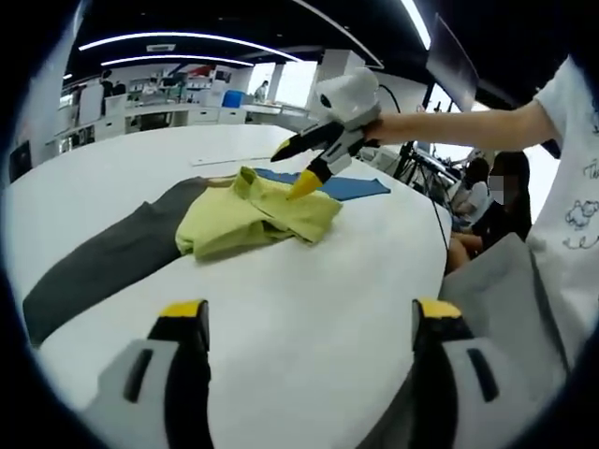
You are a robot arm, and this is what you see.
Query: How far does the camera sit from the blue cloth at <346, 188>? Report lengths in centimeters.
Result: Roughly 54 centimeters from the viewpoint.
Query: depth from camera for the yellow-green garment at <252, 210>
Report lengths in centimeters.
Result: Estimated at 31 centimeters.
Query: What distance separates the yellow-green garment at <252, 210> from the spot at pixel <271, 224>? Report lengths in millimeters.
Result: Just about 44 millimeters.
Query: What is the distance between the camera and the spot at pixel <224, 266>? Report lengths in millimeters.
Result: Somewhere near 221 millimeters.
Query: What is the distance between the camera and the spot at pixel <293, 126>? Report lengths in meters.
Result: Roughly 2.67 meters.
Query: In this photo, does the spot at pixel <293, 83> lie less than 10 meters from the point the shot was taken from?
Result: Yes
